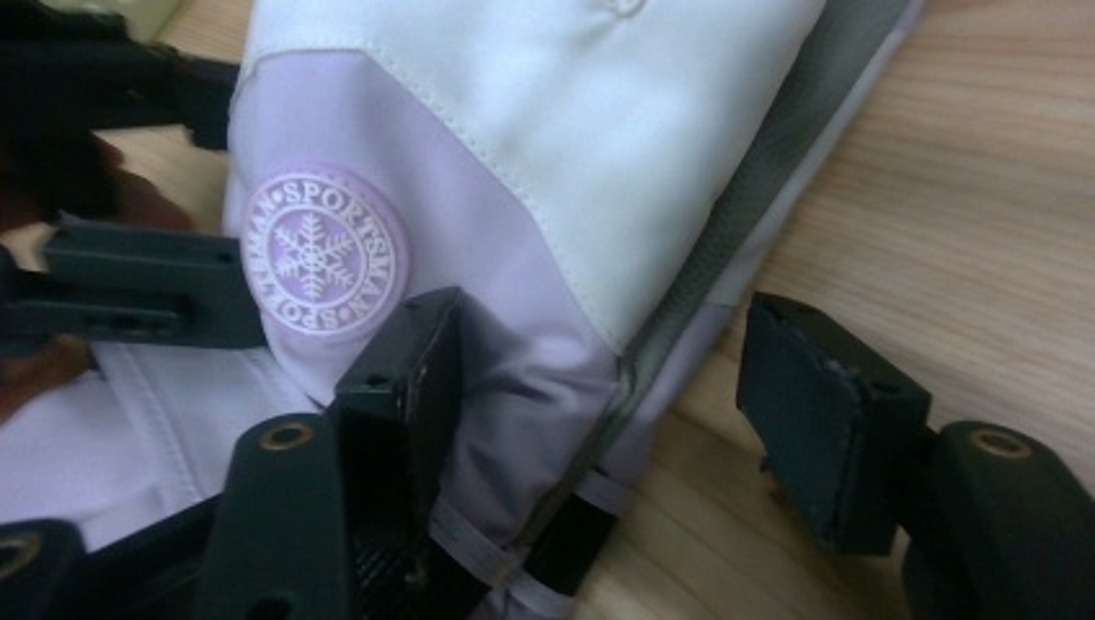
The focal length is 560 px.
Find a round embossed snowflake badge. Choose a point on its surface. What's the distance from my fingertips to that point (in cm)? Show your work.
Where the fingertips would meet: at (590, 352), depth ≈ 11.2 cm
Round embossed snowflake badge: at (324, 241), depth ≈ 9.2 cm
Forward = object depth − fingertip depth = 9.2 − 11.2 = -2.0 cm
Right of the fingertips ≈ -4.5 cm
Down from the fingertips ≈ -2.0 cm
Straight-line distance = √(forward² + right² + down²) = √((-2.0)² + (-4.5)² + (-2.0)²) = 5.3 cm
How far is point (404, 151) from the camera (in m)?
0.09
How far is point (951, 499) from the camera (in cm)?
5.7
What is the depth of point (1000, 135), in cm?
10.7
